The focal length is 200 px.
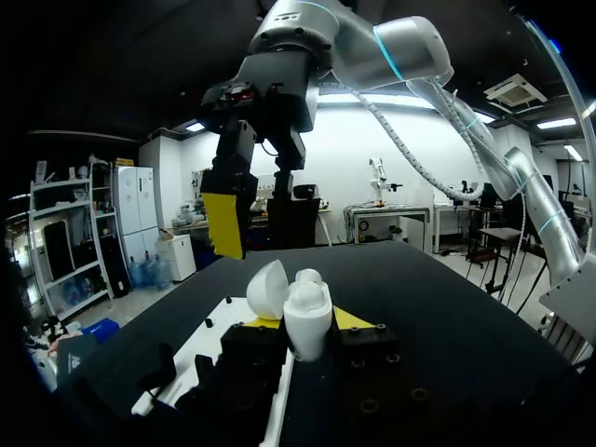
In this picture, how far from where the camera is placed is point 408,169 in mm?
2826

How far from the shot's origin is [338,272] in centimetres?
47.3

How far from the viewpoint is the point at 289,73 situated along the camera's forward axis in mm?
115

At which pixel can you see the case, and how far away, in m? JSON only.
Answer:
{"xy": [306, 308], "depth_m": 0.087}

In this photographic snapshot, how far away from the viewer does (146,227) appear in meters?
2.41

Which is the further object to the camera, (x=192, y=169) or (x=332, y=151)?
(x=192, y=169)

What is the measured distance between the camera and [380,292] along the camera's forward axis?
347 millimetres

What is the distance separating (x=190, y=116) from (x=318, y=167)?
8.349 feet

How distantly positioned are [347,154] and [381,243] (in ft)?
8.48

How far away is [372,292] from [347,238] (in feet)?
8.75

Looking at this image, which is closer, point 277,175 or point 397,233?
point 277,175

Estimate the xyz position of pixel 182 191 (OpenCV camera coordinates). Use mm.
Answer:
(-2564, -862, 3242)

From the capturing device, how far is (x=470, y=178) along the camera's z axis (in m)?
2.71

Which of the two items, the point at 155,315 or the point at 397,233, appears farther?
the point at 397,233

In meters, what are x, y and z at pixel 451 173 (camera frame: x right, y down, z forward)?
(2.491, -1.090, 2.743)

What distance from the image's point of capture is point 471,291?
0.28 meters

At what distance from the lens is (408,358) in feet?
0.58

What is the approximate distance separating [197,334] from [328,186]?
2.94 m
